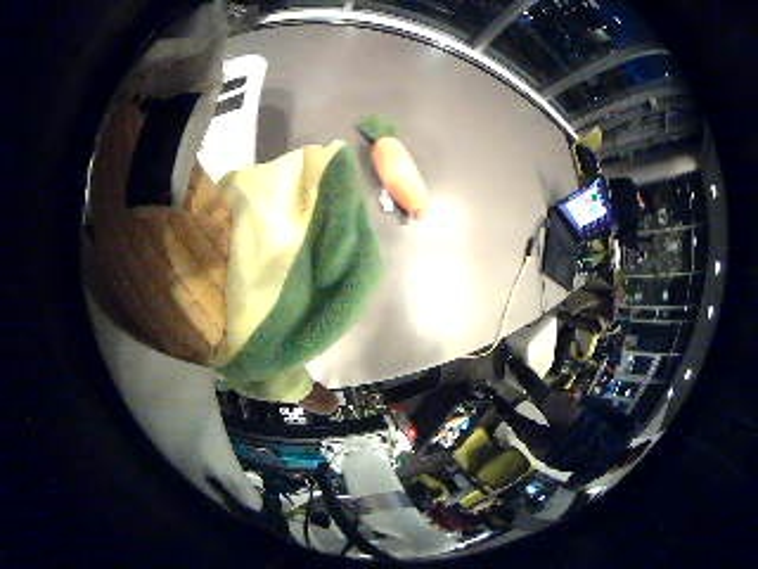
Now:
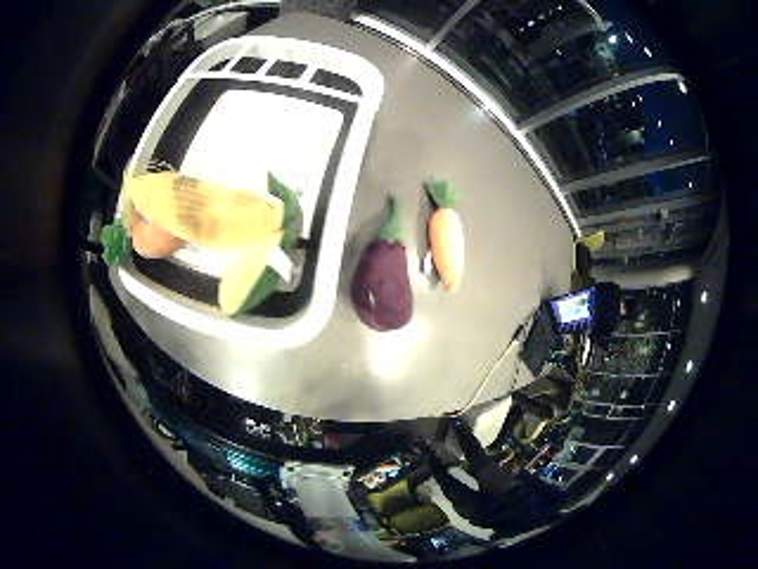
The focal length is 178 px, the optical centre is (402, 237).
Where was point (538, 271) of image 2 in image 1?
[535, 178]
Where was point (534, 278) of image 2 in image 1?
[531, 187]
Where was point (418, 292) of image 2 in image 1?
[387, 234]
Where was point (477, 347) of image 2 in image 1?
[484, 273]
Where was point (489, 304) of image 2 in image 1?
[482, 225]
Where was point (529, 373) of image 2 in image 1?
[559, 288]
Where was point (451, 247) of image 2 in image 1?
[404, 177]
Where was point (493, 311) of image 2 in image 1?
[491, 231]
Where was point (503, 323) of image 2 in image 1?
[508, 241]
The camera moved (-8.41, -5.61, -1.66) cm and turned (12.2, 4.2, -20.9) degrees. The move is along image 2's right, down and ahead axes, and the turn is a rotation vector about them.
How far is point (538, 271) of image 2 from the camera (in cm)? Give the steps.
Same point in image 1: (535, 178)
Lens distortion: too large to triangulate
Depth ~ 59.6 cm
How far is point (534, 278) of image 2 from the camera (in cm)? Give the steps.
Same point in image 1: (531, 187)
Lens distortion: too large to triangulate
Depth ~ 57.0 cm
